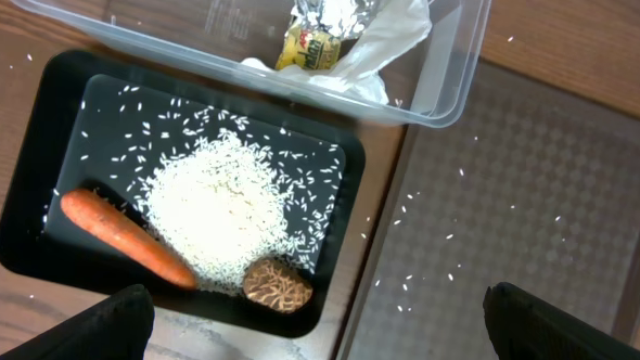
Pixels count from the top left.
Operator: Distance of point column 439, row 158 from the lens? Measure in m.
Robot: roughly 0.352 m
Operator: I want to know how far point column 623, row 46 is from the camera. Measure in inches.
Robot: roughly 14.8 in
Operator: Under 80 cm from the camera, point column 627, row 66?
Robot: yes
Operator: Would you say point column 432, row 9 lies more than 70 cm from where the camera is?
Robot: no
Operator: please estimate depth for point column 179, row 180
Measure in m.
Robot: roughly 0.328 m
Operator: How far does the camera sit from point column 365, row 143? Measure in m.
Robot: roughly 0.347 m
